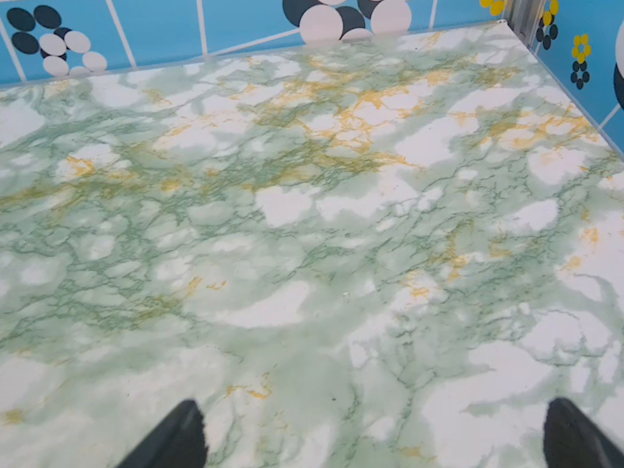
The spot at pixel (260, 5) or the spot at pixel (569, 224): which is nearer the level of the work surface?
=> The spot at pixel (569, 224)
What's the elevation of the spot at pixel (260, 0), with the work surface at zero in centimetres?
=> Around 4.5 cm
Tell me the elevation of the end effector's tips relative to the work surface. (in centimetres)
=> Around 17.1 cm
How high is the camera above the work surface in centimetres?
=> Around 27.4 cm
